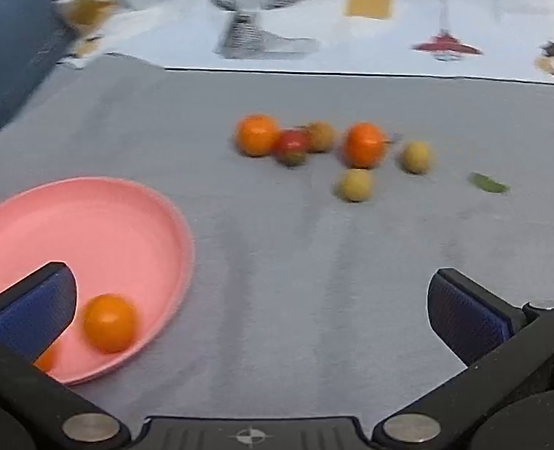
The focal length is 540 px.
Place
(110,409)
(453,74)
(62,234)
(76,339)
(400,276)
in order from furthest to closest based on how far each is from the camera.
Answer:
(453,74), (62,234), (400,276), (76,339), (110,409)

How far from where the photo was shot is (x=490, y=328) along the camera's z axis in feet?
0.336

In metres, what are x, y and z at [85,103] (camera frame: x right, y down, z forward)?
(-0.213, -0.132, 0.570)

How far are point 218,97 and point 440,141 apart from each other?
0.242 metres

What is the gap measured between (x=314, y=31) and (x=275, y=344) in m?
0.437

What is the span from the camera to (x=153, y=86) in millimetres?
597

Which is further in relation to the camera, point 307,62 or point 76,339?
point 307,62

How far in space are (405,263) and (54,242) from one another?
27.7cm

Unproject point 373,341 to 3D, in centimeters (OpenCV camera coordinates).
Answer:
(6.2, 7.6, 34.7)

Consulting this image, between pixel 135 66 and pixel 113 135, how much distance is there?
13.2 cm

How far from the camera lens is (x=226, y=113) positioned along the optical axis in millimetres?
553

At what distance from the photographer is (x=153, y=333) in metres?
0.336

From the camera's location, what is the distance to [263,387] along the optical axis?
331 millimetres

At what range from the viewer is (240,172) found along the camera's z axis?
1.597 feet

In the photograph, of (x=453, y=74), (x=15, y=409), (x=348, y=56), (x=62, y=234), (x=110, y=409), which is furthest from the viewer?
(x=348, y=56)

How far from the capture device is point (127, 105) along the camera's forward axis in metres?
0.572

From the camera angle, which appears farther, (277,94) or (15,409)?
(277,94)

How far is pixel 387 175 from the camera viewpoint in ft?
1.520

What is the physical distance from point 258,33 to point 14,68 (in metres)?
0.305

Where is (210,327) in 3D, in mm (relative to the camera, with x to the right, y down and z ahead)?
(-44, 70, 367)

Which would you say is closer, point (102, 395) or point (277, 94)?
point (102, 395)

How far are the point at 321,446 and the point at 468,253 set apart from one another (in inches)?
14.06

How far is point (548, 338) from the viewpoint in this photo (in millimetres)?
81
